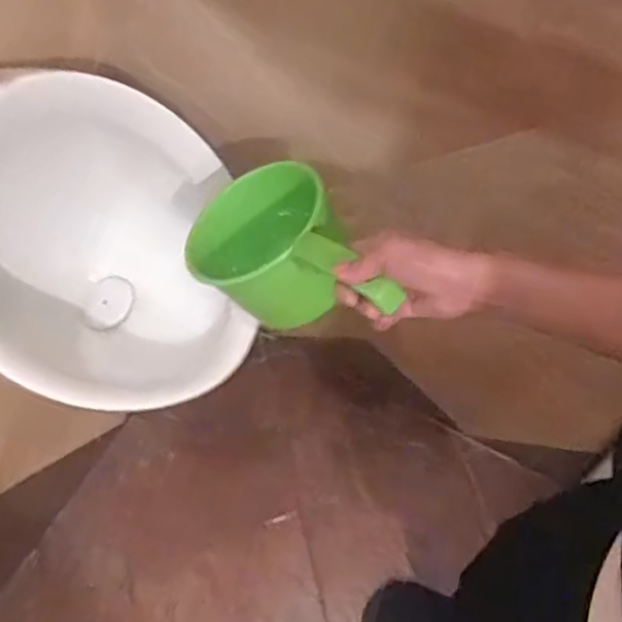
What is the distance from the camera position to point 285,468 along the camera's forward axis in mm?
1295

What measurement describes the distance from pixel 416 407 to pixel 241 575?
419mm

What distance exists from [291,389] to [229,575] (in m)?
0.327

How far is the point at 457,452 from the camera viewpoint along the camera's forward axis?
1264 mm

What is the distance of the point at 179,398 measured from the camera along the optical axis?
780 mm

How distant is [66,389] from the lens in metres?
0.698

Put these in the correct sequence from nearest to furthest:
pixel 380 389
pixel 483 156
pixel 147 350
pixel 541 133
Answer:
pixel 541 133, pixel 483 156, pixel 147 350, pixel 380 389

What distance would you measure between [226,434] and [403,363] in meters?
0.393

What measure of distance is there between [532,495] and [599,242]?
2.357 feet

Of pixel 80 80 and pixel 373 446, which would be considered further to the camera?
pixel 373 446

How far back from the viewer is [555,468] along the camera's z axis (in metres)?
1.220

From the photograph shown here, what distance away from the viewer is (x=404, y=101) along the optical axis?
625 millimetres

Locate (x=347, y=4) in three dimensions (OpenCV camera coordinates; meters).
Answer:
(0.032, -0.277, 0.562)

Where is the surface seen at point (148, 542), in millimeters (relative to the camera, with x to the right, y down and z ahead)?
(-271, 388, 1247)

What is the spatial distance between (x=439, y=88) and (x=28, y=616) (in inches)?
41.49

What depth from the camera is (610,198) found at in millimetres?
579

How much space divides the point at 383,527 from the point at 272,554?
0.199m

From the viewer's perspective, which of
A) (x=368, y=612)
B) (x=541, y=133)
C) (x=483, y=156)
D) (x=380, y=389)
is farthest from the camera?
(x=380, y=389)

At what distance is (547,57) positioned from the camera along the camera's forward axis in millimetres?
487

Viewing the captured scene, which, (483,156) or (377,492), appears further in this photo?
(377,492)

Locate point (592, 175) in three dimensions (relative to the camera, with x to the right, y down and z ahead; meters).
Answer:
(0.260, -0.123, 0.573)

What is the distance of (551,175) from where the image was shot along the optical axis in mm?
599
